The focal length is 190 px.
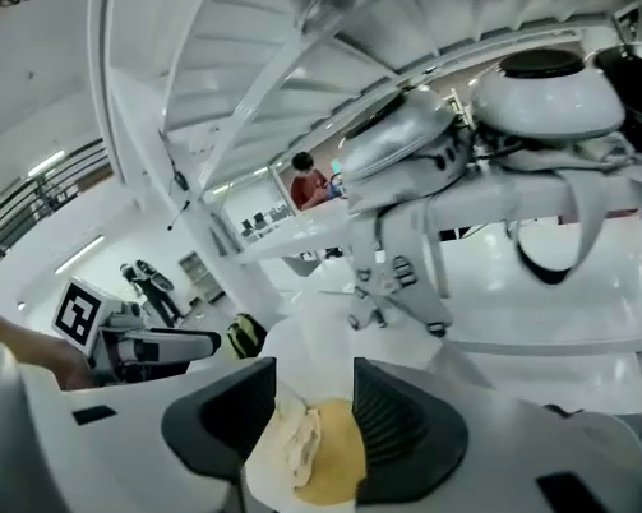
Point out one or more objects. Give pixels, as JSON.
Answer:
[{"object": "yellow garment", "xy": [335, 452]}]

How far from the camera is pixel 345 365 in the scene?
1.704 ft

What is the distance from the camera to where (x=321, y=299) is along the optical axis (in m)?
0.589

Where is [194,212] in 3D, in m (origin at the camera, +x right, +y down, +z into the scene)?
(-0.697, -0.250, 0.954)

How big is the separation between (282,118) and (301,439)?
107.4 cm

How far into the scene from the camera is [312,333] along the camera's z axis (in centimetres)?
59.2

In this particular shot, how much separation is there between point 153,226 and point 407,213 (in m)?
4.562

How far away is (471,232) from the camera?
0.844 meters

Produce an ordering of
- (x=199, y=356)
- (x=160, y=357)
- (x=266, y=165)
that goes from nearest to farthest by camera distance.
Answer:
(x=160, y=357)
(x=199, y=356)
(x=266, y=165)

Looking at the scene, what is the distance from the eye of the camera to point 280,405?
1.943 ft

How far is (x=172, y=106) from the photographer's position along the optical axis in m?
0.640

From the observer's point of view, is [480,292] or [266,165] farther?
[266,165]

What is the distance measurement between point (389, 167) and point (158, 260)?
439.8cm

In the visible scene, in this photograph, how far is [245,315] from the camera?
115.9 cm

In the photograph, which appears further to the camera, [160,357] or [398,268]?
[398,268]

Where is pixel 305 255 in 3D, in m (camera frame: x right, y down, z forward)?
(-0.127, -0.005, 1.612)

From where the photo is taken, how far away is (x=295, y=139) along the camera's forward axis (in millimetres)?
1029

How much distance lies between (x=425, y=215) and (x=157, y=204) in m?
4.705
